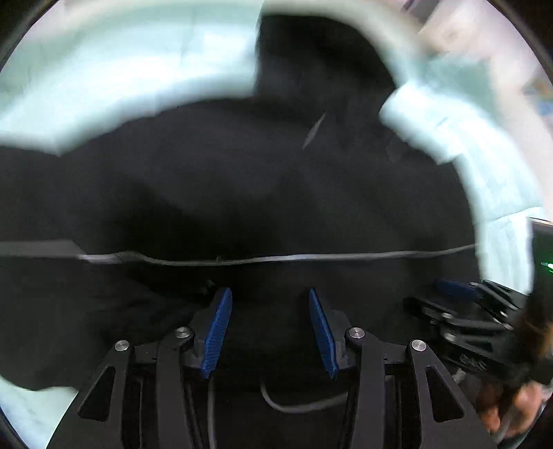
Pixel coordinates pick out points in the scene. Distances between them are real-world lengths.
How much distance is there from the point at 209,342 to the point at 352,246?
122mm

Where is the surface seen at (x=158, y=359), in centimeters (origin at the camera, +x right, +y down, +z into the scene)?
(-4.1, 4.4, 5.9)

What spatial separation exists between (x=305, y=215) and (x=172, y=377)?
129 mm

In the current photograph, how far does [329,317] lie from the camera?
9.1 cm

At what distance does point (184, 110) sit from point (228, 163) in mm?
76

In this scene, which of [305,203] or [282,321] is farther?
[305,203]

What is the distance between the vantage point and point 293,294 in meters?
0.13

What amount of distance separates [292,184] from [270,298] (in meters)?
0.08

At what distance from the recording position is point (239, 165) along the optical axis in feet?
0.48

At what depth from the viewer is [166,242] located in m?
0.12

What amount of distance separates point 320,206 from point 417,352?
0.12 meters

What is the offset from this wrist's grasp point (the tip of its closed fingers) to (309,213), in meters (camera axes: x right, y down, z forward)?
(0.026, -0.051, 0.022)

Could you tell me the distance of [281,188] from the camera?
0.15 m

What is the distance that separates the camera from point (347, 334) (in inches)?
3.05

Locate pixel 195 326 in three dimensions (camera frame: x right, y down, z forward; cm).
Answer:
(-3.4, 3.9, 8.2)

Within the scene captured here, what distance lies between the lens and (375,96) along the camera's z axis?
0.26 metres

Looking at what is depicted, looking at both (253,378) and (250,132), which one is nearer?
(253,378)

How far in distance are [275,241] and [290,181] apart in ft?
0.16

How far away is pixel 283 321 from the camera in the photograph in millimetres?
121

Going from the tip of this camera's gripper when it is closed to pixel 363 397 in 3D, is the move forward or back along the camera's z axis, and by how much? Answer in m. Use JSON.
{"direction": "back", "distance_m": 0.085}

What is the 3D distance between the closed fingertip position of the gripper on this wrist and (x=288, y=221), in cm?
4.8

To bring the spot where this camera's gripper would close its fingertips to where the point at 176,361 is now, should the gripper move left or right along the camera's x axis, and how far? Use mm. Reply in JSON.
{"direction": "left", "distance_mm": 34}

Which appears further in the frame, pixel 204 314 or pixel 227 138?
pixel 227 138

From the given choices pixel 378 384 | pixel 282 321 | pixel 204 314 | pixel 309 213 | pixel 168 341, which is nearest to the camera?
pixel 378 384

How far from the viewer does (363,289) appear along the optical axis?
5.69 inches

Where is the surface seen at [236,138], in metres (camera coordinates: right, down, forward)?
(-0.030, -0.077, 0.156)

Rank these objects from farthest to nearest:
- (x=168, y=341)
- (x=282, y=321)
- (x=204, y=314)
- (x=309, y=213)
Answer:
(x=309, y=213)
(x=282, y=321)
(x=204, y=314)
(x=168, y=341)
